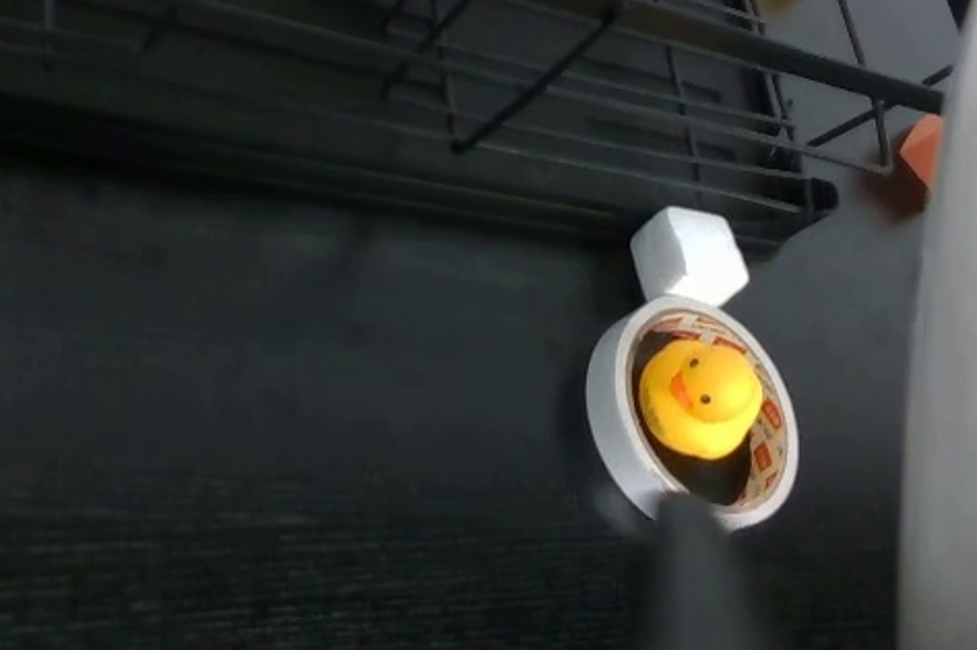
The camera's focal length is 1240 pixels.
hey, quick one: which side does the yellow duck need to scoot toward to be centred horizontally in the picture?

left

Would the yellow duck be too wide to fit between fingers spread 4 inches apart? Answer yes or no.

no

